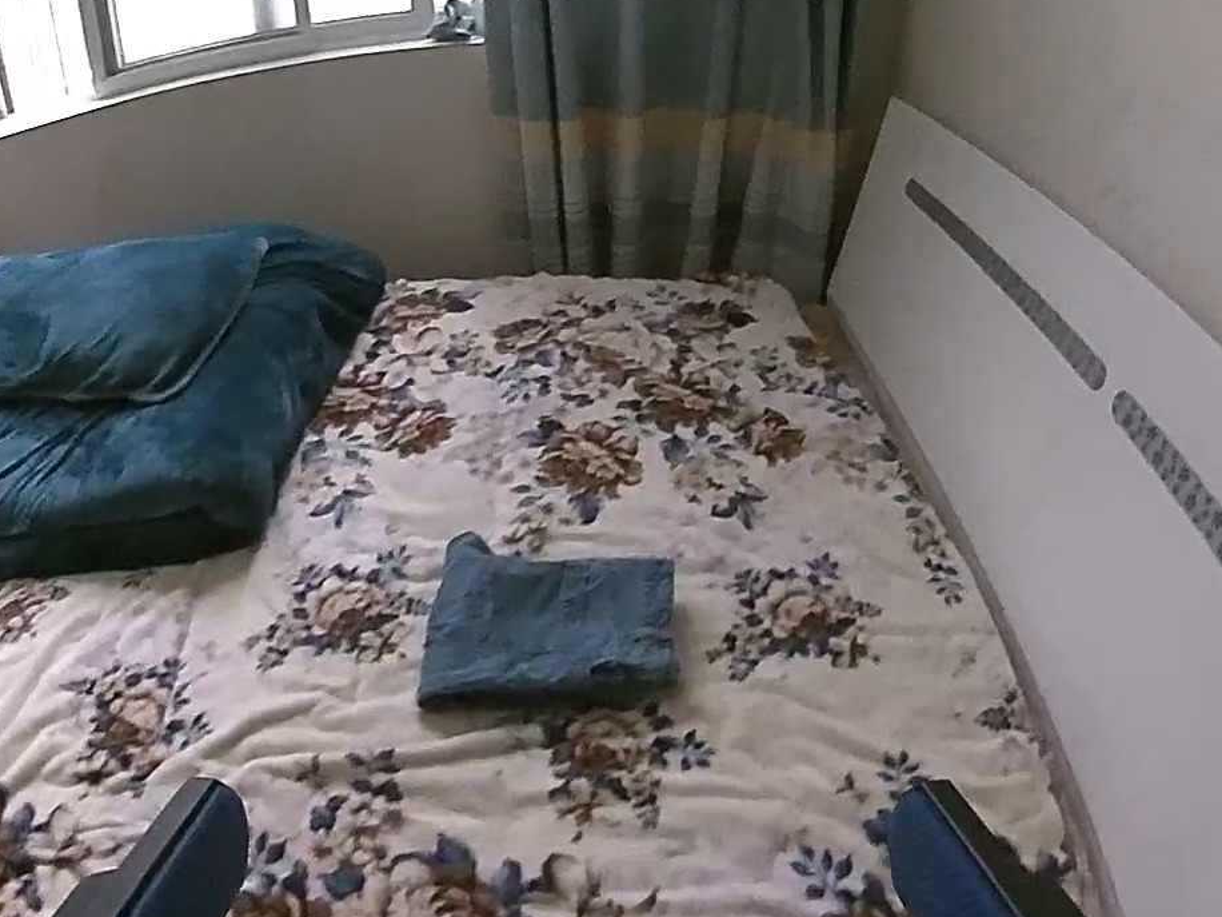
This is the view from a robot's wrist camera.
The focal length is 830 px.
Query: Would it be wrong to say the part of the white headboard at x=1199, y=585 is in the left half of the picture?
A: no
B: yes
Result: B
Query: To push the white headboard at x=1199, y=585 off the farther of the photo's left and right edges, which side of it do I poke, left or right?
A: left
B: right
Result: B
